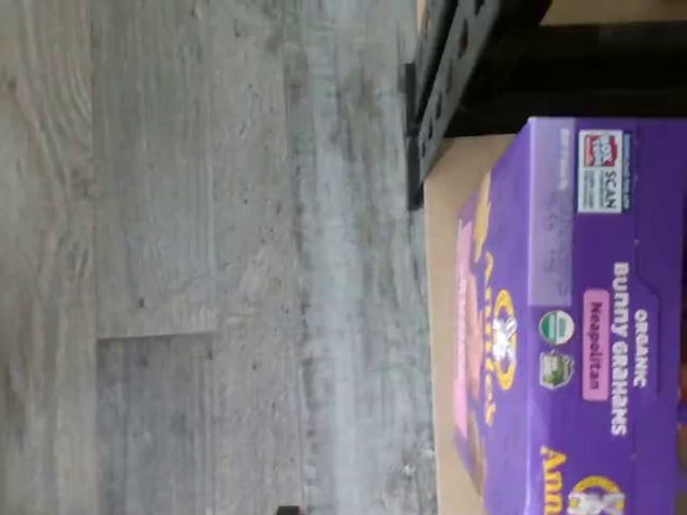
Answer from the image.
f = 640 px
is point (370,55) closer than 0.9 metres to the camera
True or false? true
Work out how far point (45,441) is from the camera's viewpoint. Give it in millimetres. around 455 millimetres
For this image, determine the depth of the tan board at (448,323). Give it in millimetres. around 389 millimetres
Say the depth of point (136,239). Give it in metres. around 0.47 metres
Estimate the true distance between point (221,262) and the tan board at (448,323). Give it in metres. around 0.18 metres
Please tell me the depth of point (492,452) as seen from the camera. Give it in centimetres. around 24 centimetres
